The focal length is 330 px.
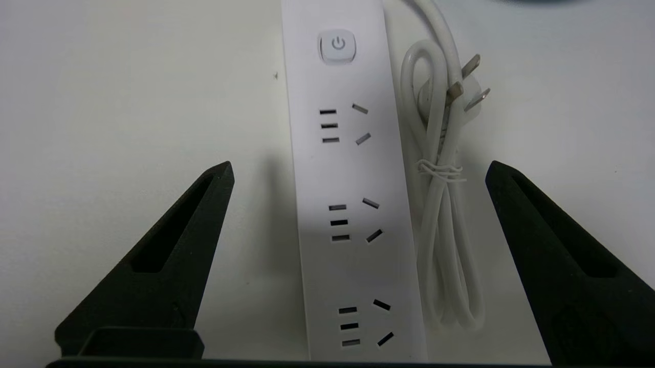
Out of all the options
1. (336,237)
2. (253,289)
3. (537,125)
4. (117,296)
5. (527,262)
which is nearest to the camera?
(117,296)

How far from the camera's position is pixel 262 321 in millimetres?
160

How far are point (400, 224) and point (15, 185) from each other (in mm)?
180

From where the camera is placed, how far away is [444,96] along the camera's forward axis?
0.544 feet

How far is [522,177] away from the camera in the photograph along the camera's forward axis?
10.4 cm

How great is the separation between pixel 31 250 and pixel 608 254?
0.216 meters

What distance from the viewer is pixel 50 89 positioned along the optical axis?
6.42 inches

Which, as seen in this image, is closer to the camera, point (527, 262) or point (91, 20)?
point (527, 262)

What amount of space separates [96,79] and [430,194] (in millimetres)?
178

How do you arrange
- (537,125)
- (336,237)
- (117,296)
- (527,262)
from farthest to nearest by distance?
1. (537,125)
2. (336,237)
3. (527,262)
4. (117,296)

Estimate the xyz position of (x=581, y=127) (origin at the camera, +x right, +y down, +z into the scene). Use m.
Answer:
(0.151, -0.035, 0.198)

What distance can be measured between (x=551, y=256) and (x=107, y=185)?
18.2cm

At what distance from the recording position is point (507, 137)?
191 mm

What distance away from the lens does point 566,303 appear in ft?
0.243

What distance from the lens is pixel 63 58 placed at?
6.53 inches

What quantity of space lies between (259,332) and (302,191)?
7.4 centimetres

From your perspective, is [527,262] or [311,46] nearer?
[527,262]

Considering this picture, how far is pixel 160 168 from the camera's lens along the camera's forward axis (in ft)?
0.539

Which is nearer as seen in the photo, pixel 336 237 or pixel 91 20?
pixel 336 237

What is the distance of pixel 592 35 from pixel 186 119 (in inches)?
9.88

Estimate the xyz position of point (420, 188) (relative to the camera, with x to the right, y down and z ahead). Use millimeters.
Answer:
(46, 1, 168)

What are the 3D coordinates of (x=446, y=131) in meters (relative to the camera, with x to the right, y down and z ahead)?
(0.059, -0.028, 0.168)

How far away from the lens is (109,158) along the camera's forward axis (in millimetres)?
162
